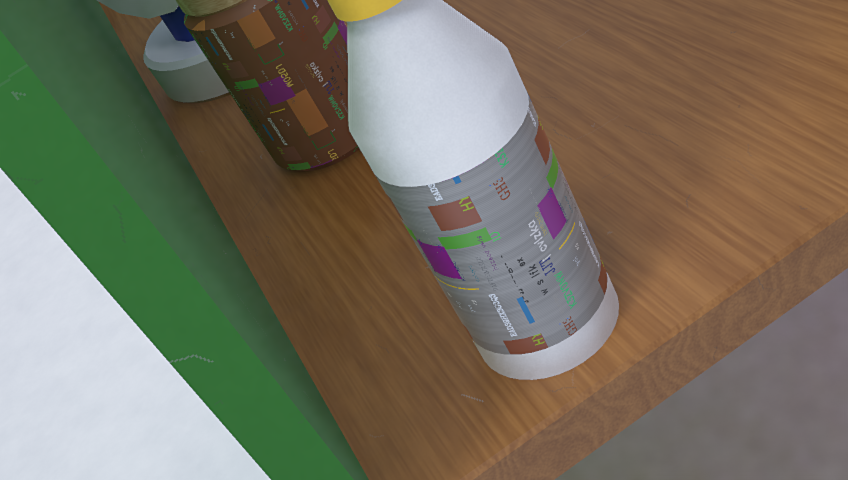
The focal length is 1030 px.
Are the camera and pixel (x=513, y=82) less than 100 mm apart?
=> Nope.
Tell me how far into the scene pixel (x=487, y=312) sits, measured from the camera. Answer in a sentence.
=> Its depth is about 369 mm.
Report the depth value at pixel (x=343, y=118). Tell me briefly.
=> 552 mm.
